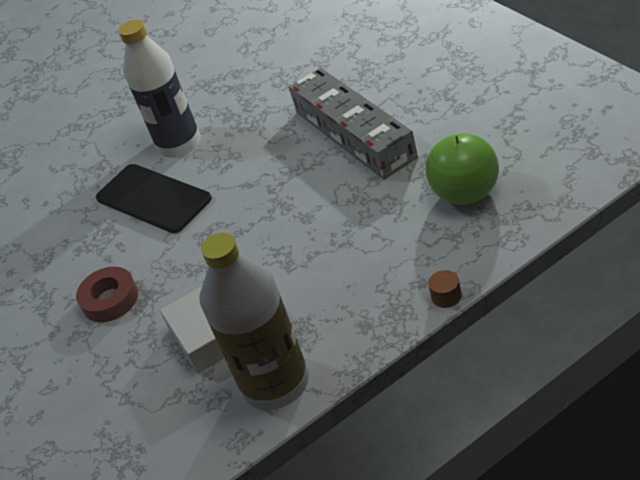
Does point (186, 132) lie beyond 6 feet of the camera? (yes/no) No.
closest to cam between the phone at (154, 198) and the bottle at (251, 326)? The bottle.
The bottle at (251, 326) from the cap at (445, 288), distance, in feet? 0.7 feet.
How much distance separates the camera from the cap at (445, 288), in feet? 3.4 feet.
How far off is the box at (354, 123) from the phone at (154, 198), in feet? 0.8 feet.
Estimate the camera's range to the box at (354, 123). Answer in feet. 3.9 feet.
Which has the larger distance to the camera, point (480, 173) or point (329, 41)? Point (329, 41).
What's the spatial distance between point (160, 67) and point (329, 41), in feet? 0.9 feet.
